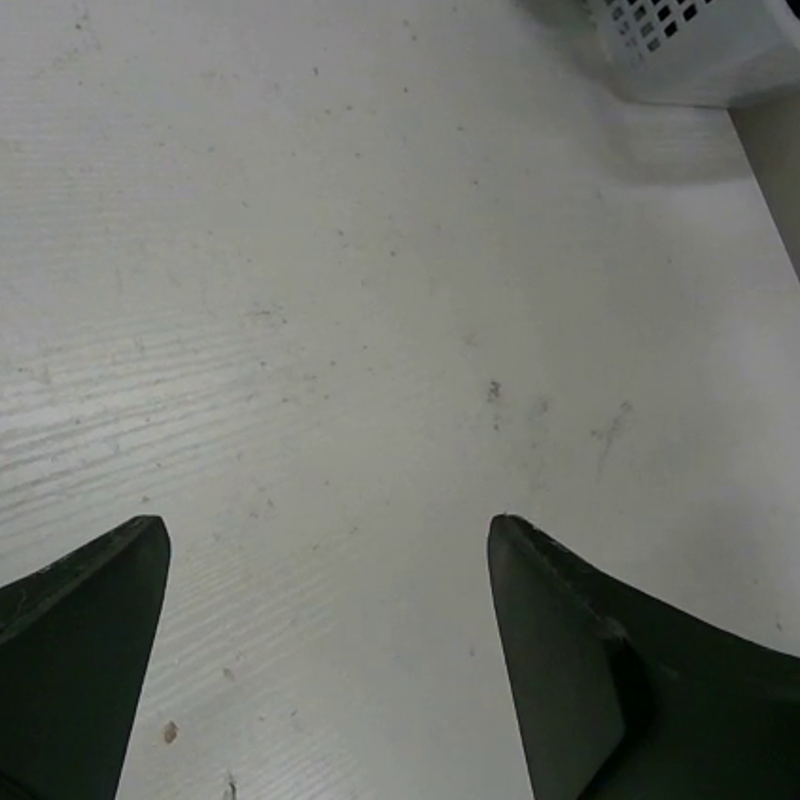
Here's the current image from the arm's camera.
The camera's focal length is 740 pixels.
Q: Tell me whether the jaws would still fall short of the basket at (683, 44) once pushed 20 centimetres along their axis.
A: Yep.
Q: Could you tell me how far to the left or right the basket at (683, 44) is from the fingers? In cm, please.
A: right by 20
